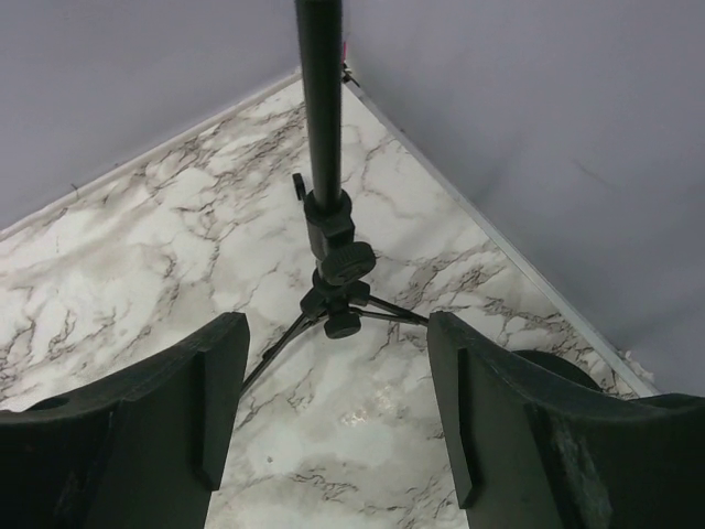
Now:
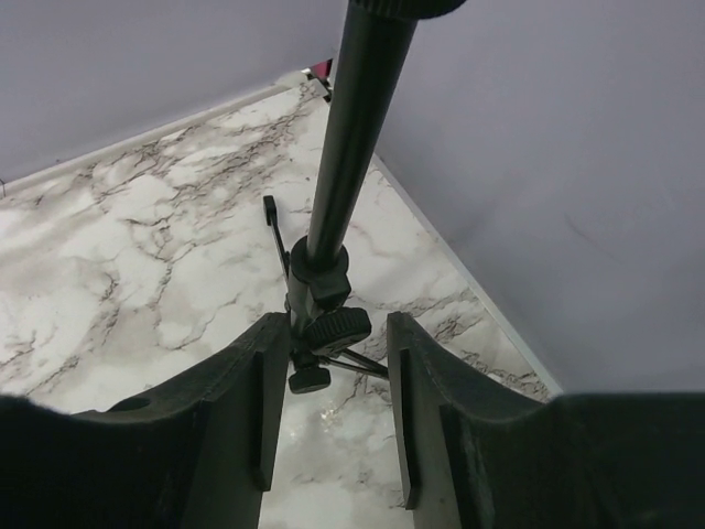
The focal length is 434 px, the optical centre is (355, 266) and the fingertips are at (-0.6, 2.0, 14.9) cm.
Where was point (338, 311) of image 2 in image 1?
[346, 246]
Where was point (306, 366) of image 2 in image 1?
[338, 313]
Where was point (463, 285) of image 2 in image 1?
[484, 238]
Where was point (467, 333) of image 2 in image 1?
[491, 281]
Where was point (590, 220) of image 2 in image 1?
[594, 158]
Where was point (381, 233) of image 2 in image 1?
[403, 196]
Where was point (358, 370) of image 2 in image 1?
[390, 319]
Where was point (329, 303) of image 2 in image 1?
[339, 240]
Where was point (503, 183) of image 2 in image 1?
[511, 135]
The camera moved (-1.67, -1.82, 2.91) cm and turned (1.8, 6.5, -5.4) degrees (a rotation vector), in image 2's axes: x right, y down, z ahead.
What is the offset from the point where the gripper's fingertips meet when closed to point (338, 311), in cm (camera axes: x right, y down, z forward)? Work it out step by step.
In image 1: (346, 246)
Lens distortion: small
With the camera's turn undone = (346, 246) rotated by (-1.8, -6.5, 5.4) degrees = (298, 256)
Disparity in y = 256 - 311 = -55 px
Pixels from centre = 256 - 266 = -10 px
Depth = (focal length * move down - pixels from centre * move ahead) / disparity = (434 * (-1.82) - (-10) * 2.91) / (-55) = (-789.88 - (-29.1)) / (-55) = -760.78 / (-55) = 13.8 cm
Right of the camera = (x - centre x) * depth / focal length = (338 - 355) * 13.8 / 434 = -0.5 cm
Down from the camera = (y - centre y) * depth / focal length = (311 - 266) * 13.8 / 434 = 1.4 cm
Offset = (right, down, depth) - fingertips = (-0.5, 1.4, 13.8) - (-0.6, 2.0, 14.9) = (0.1, -0.6, -1.1) cm
Would closing now pinch that exact spot? maybe
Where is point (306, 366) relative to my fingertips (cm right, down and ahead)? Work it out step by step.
In image 1: (338, 313)
Lens distortion: small
With the camera's turn undone = (338, 313) rotated by (-1.8, -6.5, 5.4) degrees = (283, 323)
Disparity in y = 323 - 366 = -43 px
Pixels from centre = 323 - 266 = 57 px
Depth = (focal length * move down - pixels from centre * move ahead) / disparity = (434 * (-1.82) - 57 * 2.91) / (-43) = (-789.88 - 165.87) / (-43) = -955.75 / (-43) = 22.2 cm
Right of the camera = (x - centre x) * depth / focal length = (306 - 355) * 22.2 / 434 = -2.5 cm
Down from the camera = (y - centre y) * depth / focal length = (366 - 266) * 22.2 / 434 = 5.1 cm
Offset = (right, down, depth) - fingertips = (-2.5, 5.1, 22.2) - (-0.6, 2.0, 14.9) = (-1.9, 3.1, 7.3) cm
Would closing now pinch that exact spot? no
